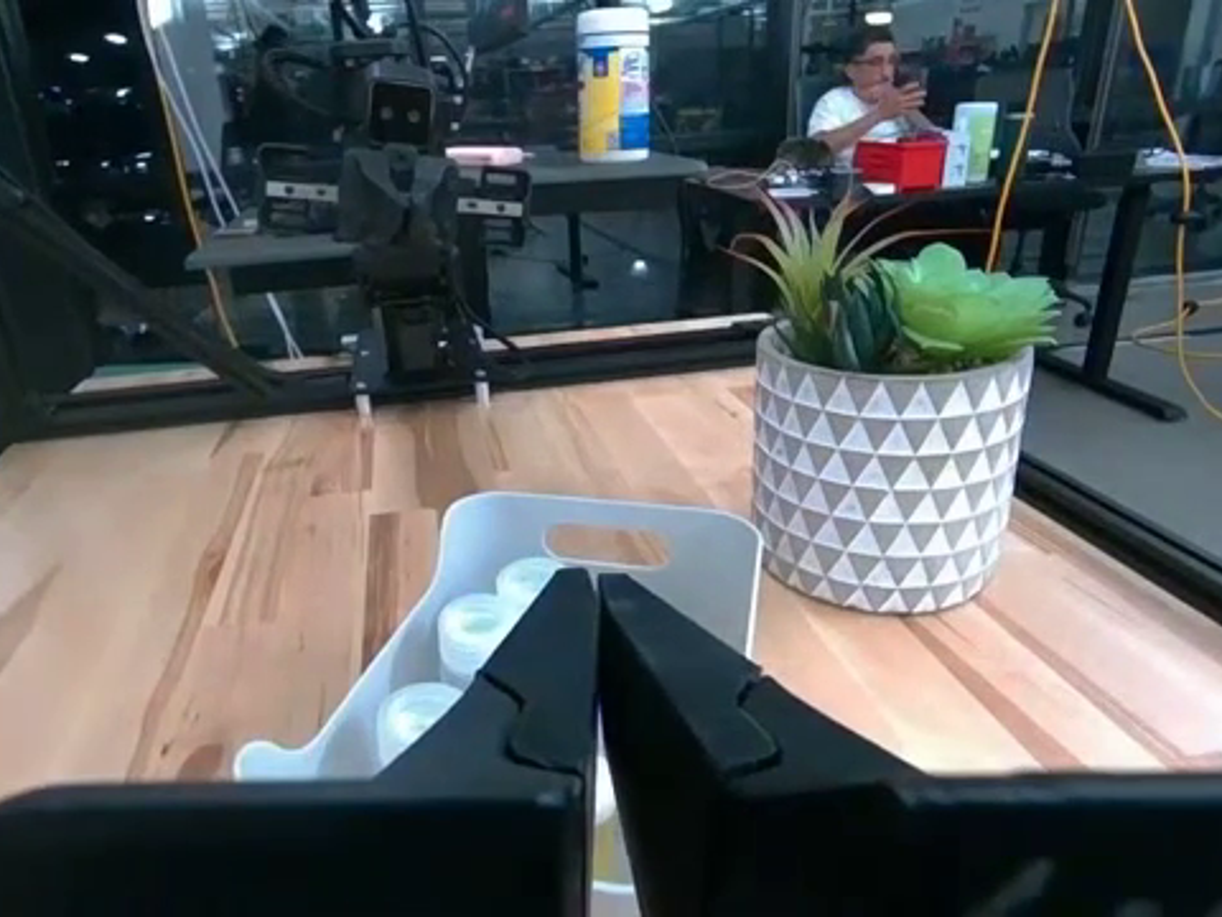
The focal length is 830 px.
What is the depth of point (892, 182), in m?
2.509
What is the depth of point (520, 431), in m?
0.683
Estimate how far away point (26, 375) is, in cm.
71.9
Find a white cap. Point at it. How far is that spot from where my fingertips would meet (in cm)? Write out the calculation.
Where the fingertips would meet: pixel (605, 603), depth ≈ 10.9 cm
White cap: pixel (479, 615), depth ≈ 33.1 cm
Forward = object depth − fingertip depth = 33.1 − 10.9 = 22.2 cm
Right of the fingertips ≈ -2.9 cm
Down from the fingertips ≈ 4.2 cm
Total distance = √(forward² + right² + down²) = √(22.2² + (-2.9)² + 4.2²) = 22.8 cm
